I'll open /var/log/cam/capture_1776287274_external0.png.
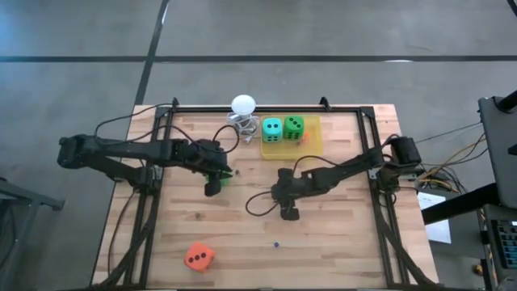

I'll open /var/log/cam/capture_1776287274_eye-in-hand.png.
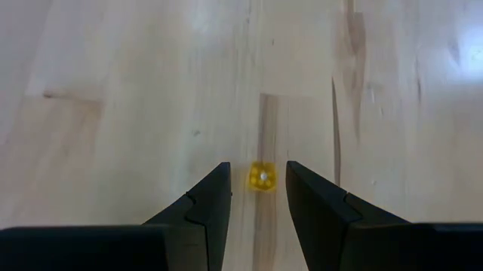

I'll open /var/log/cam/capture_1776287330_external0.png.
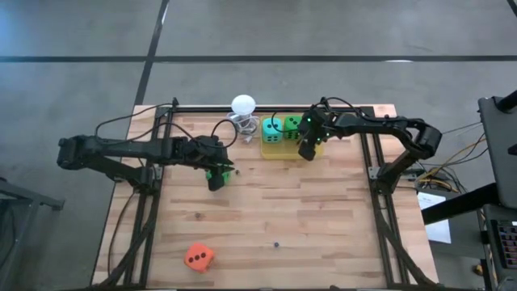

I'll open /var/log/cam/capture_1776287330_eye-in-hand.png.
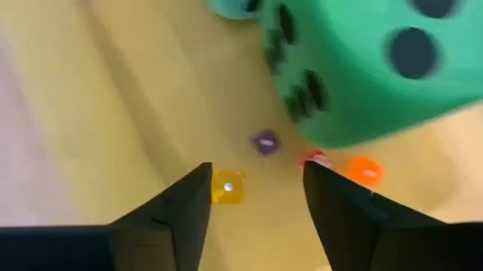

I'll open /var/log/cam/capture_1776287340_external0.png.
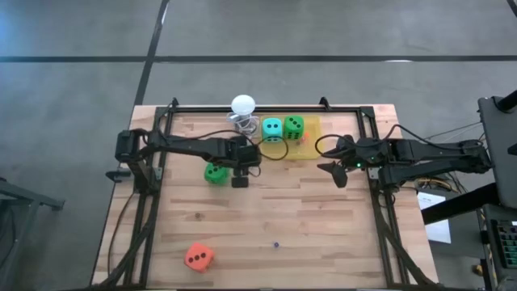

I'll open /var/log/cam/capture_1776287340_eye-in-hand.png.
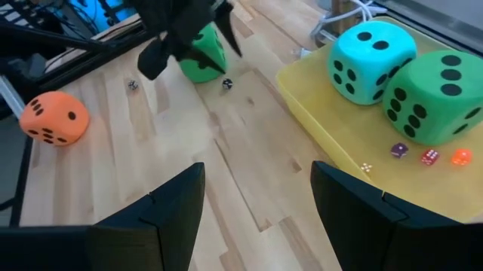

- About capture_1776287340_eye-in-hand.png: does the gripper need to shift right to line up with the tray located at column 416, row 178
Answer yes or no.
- Yes
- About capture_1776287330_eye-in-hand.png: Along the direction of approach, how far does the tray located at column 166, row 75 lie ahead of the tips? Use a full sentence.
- In the gripper's forward direction, the gap from the tips to the tray located at column 166, row 75 measures 7.1 centimeters.
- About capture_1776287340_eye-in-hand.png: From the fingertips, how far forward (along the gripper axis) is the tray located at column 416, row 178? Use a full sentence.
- Along the tool axis, the tray located at column 416, row 178 sits beyond the tool tip by 15.4 centimeters.
